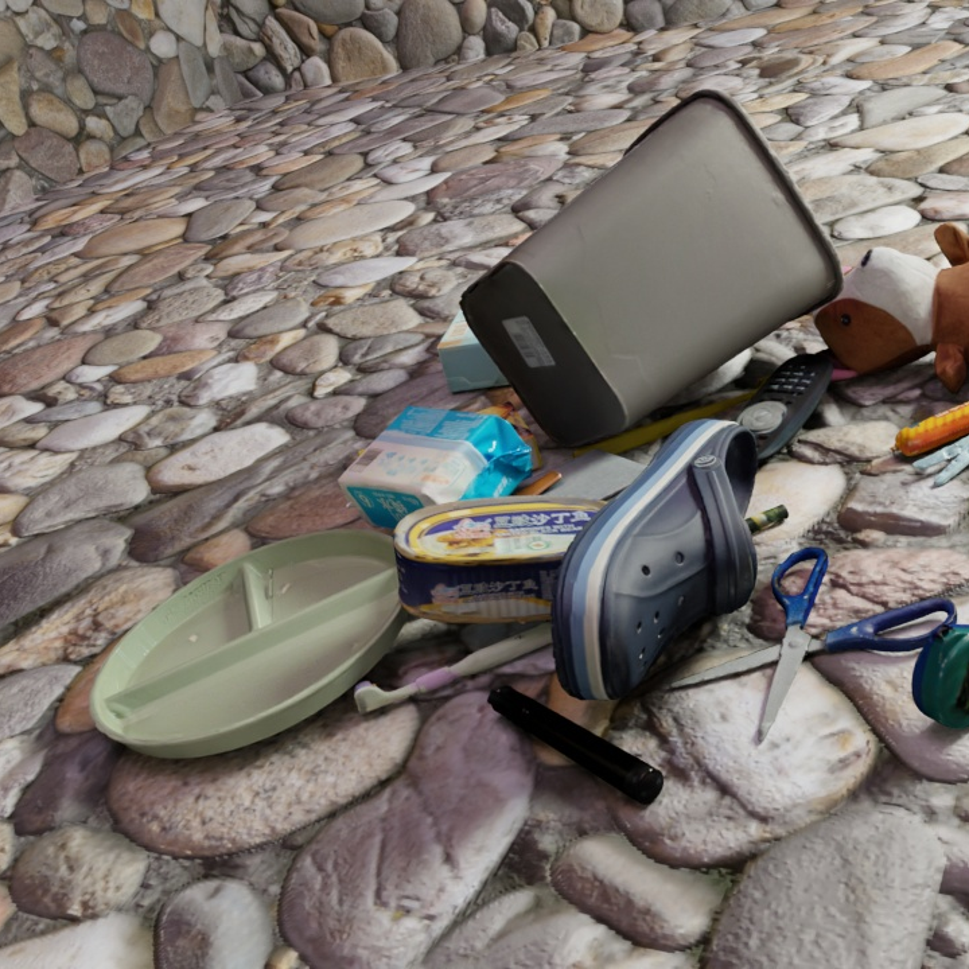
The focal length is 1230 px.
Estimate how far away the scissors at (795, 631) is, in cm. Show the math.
Edge pixels: (667, 687), (955, 611)
True size across the view ≈ 17.4 cm
Size in the image = √((955 − 667)² + (687 − 611)²) = 298 px
Depth = focal length × true size / size in the image = 1230 × 17.4 / 298 = 71.8 cm
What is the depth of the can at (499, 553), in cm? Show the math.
Edge pixels: (396, 526), (589, 522)
True size across the view ≈ 12.2 cm
Size in the image = √((589 − 396)² + (526 − 522)²) = 193 px
Depth = focal length × true size / size in the image = 1230 × 12.2 / 193 = 77.8 cm
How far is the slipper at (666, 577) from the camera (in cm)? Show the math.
Edge pixels: (757, 457), (555, 671)
True size across the view ≈ 17.6 cm
Size in the image = √((757 − 555)² + (671 − 457)²) = 294 px
Depth = focal length × true size / size in the image = 1230 × 17.6 / 294 = 73.6 cm
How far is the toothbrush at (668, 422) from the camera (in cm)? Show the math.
Edge pixels: (577, 453), (755, 390)
True size across the view ≈ 15.4 cm
Size in the image = √((755 − 577)² + (453 − 390)²) = 189 px
Depth = focal length × true size / size in the image = 1230 × 15.4 / 189 = 100.2 cm
